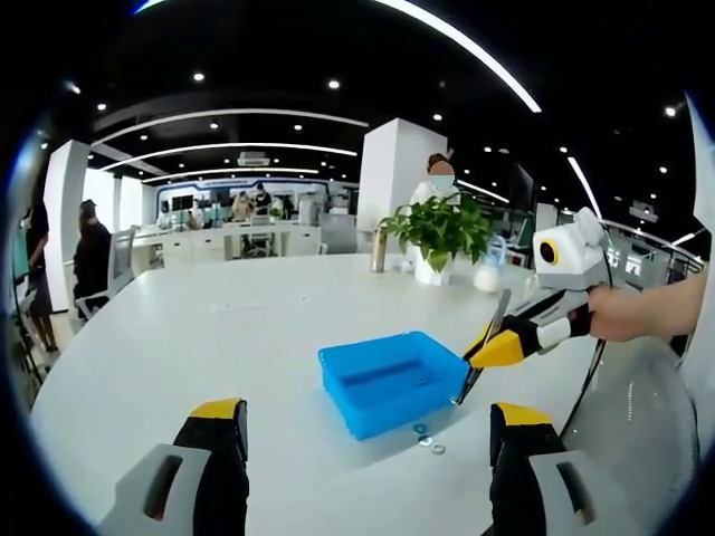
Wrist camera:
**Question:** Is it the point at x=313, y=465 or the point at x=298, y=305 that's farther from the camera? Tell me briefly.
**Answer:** the point at x=298, y=305

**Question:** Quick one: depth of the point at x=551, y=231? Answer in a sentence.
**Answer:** It's roughly 17.8 cm from the lens.

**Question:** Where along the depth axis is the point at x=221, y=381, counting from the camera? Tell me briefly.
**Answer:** Maybe 27.0 cm.

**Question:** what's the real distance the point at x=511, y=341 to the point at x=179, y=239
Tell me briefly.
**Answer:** Close to 280.3 cm.

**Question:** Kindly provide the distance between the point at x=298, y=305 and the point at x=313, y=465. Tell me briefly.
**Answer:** Best guess: 41.5 cm.

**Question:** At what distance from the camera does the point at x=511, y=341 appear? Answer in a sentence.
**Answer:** It's about 17.4 cm away.

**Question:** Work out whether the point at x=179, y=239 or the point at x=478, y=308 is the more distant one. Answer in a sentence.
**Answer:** The point at x=179, y=239 lies farther out.

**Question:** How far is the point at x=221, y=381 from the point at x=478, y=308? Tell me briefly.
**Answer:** Roughly 64.0 cm.

